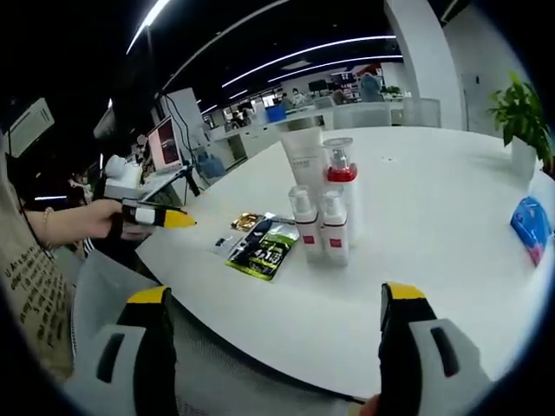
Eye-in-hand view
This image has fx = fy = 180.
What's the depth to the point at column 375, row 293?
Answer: 19.0 centimetres
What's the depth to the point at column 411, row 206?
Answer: 29.1 centimetres
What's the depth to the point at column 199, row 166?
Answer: 342.9 centimetres
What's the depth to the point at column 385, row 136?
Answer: 69.8 centimetres
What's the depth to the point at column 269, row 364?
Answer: 15.2 centimetres
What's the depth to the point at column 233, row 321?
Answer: 21.7 centimetres
